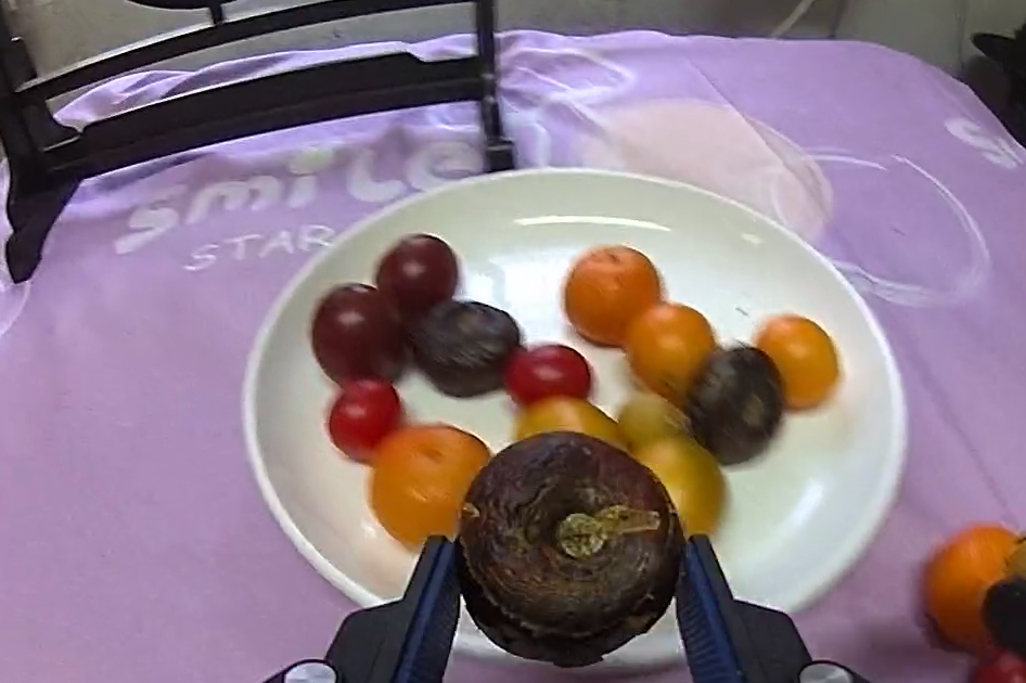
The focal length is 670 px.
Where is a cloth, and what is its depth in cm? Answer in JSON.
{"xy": [41, 530], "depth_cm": 21.9}
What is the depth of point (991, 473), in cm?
24.8
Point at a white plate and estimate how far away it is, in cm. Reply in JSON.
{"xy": [806, 506], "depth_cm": 23.1}
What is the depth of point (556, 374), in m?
0.242
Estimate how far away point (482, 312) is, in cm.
26.8
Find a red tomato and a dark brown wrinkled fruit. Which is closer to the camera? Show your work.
Red tomato: pixel (367, 408), depth ≈ 23.0 cm
Dark brown wrinkled fruit: pixel (572, 540), depth ≈ 11.1 cm
Compare the depths: 11.1 < 23.0
Answer: dark brown wrinkled fruit
